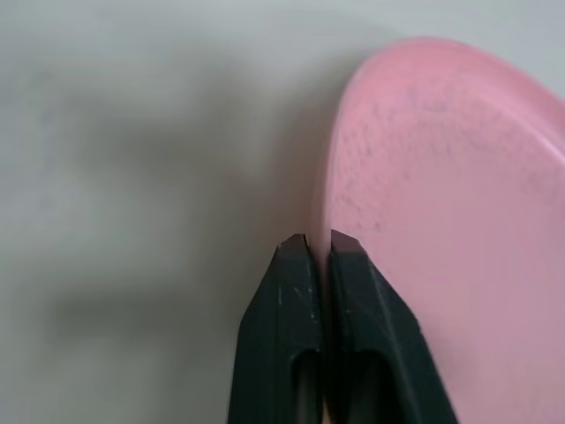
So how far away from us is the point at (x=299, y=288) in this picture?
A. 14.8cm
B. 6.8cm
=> B.
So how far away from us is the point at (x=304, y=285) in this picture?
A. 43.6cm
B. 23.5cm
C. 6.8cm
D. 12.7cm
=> C.
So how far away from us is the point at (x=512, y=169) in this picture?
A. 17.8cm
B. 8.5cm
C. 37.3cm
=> A.
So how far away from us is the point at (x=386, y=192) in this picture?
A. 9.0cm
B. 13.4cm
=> B.
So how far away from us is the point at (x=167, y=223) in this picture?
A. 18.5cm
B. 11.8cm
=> B.
